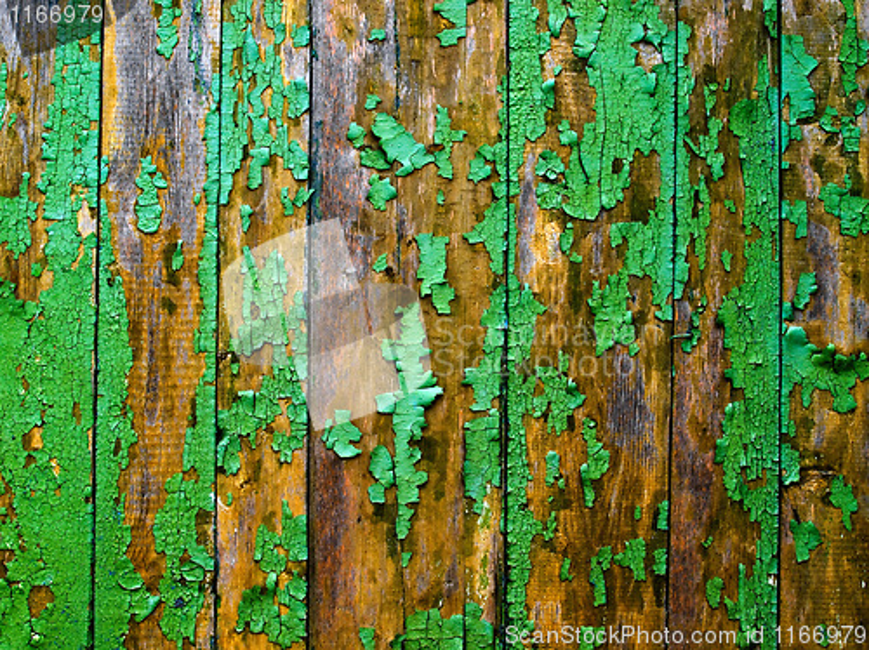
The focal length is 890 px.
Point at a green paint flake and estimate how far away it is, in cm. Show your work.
Pixel: (407, 411)
Endpoints: (404, 537), (411, 305)
Size in pixels = √((411 - 404)² + (537 - 305)²) = 232 px
True size ≈ 21.0 cm
Distance = focal length · true size / size in pixels = 890 · 21.0 / 232 = 80.6 cm
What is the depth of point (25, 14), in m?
0.793
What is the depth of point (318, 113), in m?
0.799
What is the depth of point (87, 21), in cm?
79.4
